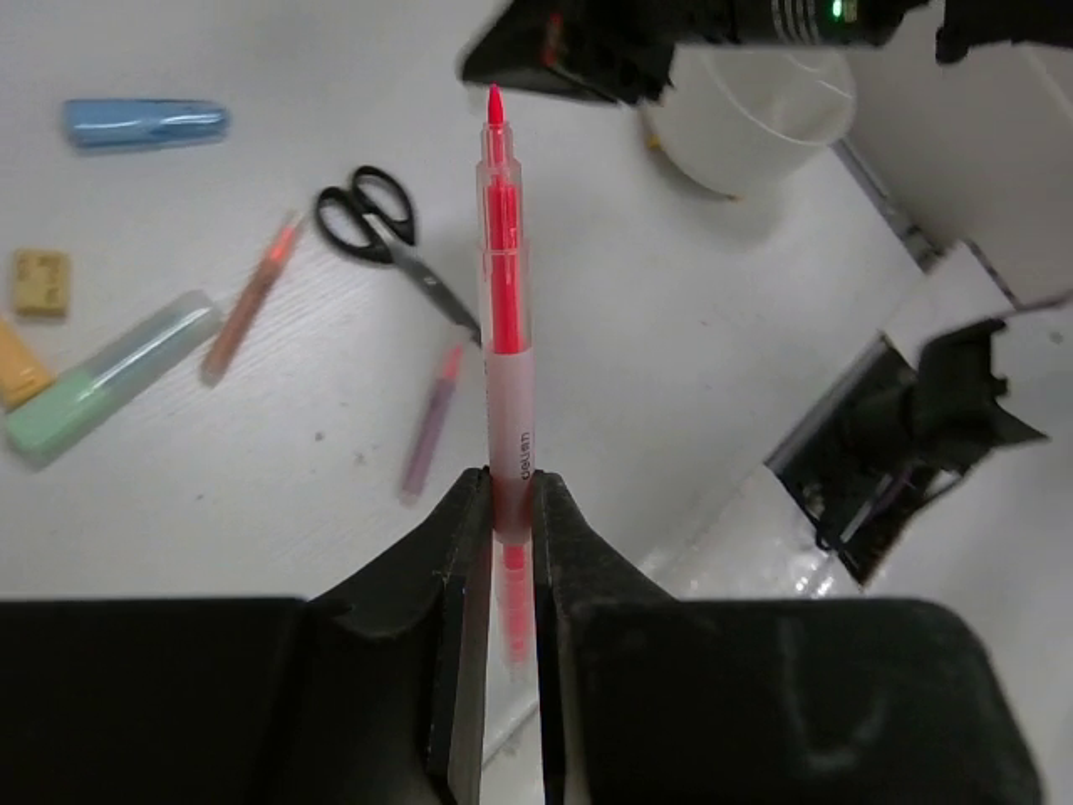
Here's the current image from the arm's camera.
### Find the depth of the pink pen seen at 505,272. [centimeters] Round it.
12cm

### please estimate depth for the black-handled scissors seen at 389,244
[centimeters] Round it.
43cm

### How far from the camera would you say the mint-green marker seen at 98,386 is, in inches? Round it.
13in

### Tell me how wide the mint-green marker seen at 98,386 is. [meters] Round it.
0.03m

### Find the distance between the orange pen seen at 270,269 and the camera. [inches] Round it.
15in

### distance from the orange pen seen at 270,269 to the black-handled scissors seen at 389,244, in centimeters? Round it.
8cm

